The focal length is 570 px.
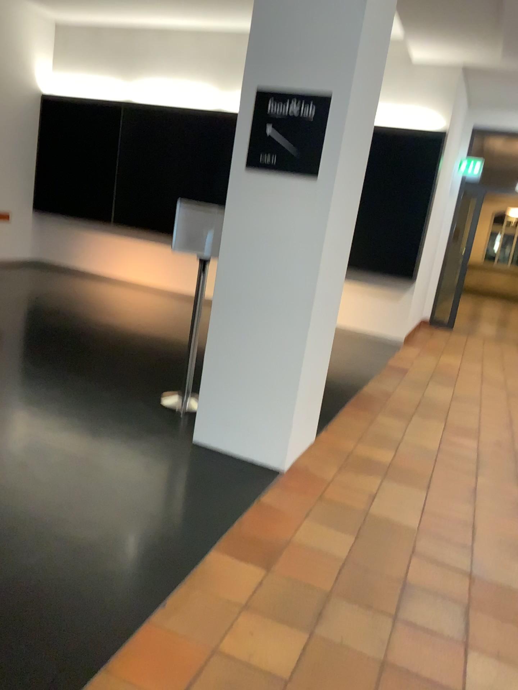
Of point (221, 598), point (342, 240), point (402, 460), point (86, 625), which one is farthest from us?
point (402, 460)

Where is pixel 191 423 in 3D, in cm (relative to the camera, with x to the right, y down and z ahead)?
(-40, 52, 349)

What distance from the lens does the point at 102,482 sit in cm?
264

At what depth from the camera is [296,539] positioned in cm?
243

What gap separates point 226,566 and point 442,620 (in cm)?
81

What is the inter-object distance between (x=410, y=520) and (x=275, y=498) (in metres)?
0.65

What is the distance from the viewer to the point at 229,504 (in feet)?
8.65

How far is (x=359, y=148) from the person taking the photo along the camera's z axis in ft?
10.3

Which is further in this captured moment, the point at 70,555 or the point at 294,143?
the point at 294,143

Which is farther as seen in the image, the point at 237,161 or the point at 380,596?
the point at 237,161

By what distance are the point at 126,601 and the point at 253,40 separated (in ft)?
8.57

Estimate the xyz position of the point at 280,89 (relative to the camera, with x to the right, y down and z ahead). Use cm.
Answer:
(11, -124, 288)

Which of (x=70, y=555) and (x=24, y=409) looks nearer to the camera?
(x=70, y=555)

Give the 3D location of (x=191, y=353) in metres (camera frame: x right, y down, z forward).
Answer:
(-0.45, 0.11, 3.93)

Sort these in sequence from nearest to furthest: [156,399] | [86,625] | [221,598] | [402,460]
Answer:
[86,625] → [221,598] → [402,460] → [156,399]

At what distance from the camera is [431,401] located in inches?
182

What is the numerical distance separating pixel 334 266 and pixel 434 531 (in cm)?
140

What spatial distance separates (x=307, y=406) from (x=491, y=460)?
126cm

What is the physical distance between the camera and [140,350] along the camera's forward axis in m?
4.77

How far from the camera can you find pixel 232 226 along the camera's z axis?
3.10 meters

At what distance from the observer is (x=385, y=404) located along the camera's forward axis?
14.4ft

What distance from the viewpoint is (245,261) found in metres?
3.10

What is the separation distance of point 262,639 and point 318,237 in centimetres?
185
